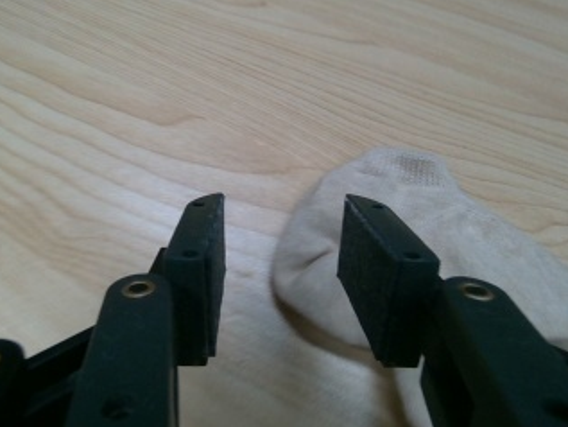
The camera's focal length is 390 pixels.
### Okay, point (108, 38) versus point (70, 311): which one's closer to the camera?
point (70, 311)

### Work out how far point (287, 338) is from the camera's viewpoint.
12.4 centimeters

### i need the depth for point (183, 87)
17.7 centimeters

### For point (217, 149) and point (212, 259), which is farther from the camera?
point (217, 149)

### Give the depth of point (554, 388) relative to the camera.
5.2 centimeters

### Tell me the distance between point (217, 149) and point (212, 259).
9.1 centimeters

### Compute the norm of the vector from point (183, 87) to point (554, 388).
16.9 centimeters

